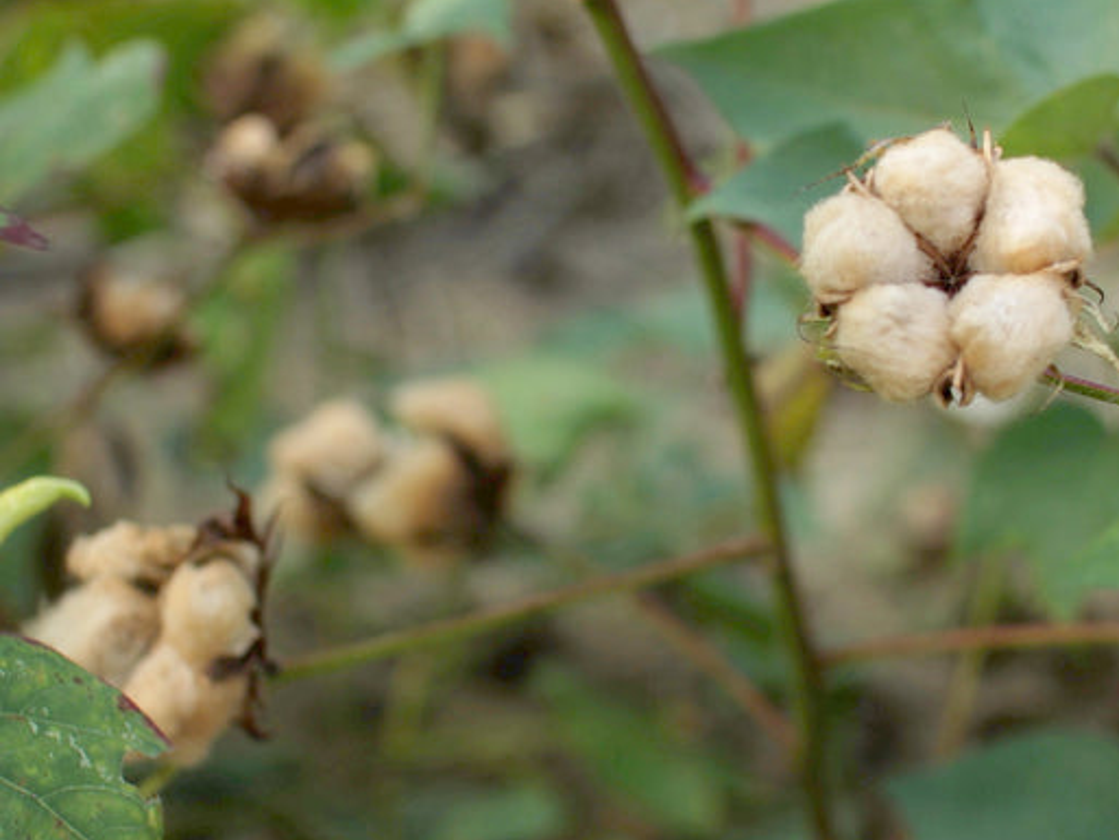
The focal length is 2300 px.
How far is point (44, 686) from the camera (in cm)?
39.0
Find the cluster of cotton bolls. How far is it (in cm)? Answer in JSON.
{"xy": [949, 269], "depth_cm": 38.0}
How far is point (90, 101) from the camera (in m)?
0.626
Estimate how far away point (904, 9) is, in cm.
51.9
